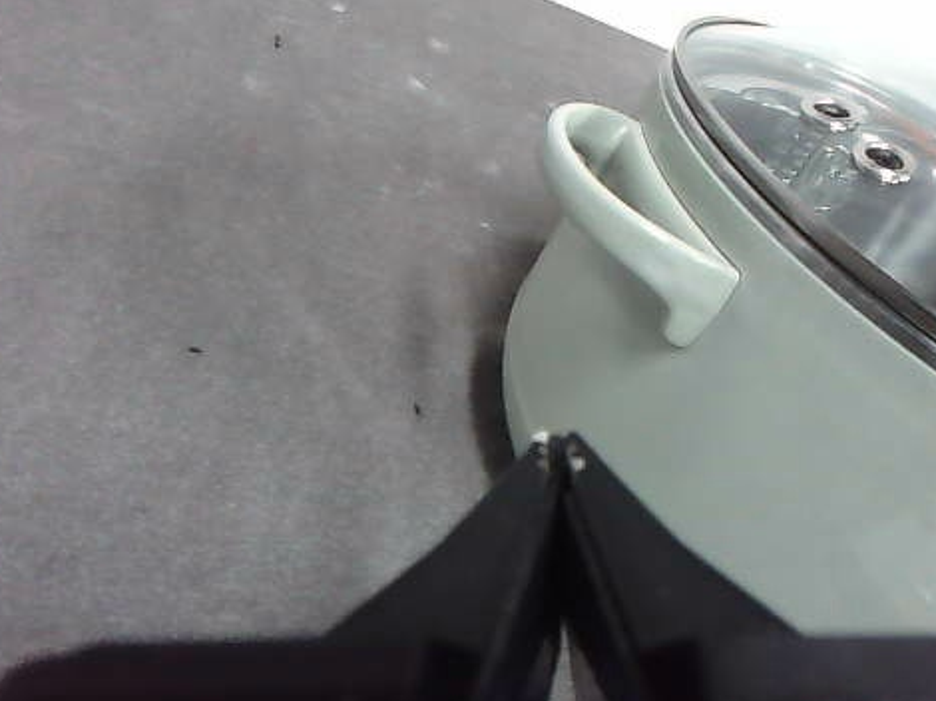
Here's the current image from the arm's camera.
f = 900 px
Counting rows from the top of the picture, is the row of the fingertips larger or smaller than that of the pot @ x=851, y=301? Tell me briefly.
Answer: The row number is larger for the fingertips.
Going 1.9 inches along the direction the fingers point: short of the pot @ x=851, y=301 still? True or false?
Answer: True.
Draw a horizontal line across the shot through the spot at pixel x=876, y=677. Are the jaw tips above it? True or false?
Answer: True.
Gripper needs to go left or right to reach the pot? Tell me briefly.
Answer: Right for the pot.
